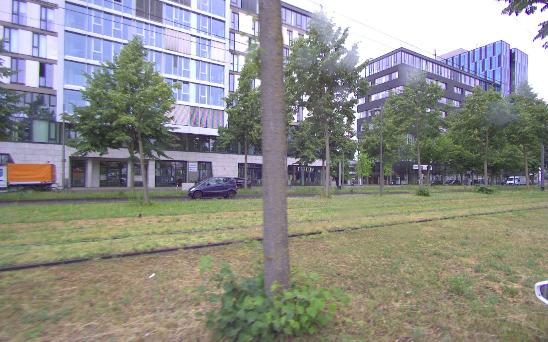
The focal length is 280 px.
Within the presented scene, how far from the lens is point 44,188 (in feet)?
65.1

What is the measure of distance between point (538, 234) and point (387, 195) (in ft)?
37.7

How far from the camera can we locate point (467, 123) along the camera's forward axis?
27.2m

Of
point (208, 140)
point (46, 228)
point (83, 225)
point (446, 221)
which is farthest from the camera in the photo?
point (208, 140)

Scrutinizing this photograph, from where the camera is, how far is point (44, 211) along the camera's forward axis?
9.18 meters

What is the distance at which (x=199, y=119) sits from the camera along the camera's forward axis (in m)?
36.1

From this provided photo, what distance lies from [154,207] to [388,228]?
29.2ft

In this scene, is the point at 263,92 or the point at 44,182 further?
the point at 44,182

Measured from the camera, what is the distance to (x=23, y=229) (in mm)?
6669

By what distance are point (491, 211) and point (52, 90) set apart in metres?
39.1

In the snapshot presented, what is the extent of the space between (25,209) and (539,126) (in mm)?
44655

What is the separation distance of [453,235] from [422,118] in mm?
19842

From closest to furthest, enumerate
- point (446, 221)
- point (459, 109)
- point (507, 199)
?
point (446, 221)
point (507, 199)
point (459, 109)

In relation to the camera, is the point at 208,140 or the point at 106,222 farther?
the point at 208,140

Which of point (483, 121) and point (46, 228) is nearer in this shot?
point (46, 228)

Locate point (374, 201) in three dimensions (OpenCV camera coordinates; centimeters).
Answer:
(532, 145, 1518)

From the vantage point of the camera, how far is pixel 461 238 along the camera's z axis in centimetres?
632

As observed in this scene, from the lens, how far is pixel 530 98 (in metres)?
32.2

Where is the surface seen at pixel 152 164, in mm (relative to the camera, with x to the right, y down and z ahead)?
(-15645, -1054, 35558)

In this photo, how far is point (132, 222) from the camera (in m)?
7.83

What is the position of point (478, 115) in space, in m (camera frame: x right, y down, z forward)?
(20.29, -5.54, 28.23)

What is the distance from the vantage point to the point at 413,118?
21.5 m

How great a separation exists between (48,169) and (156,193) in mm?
8587
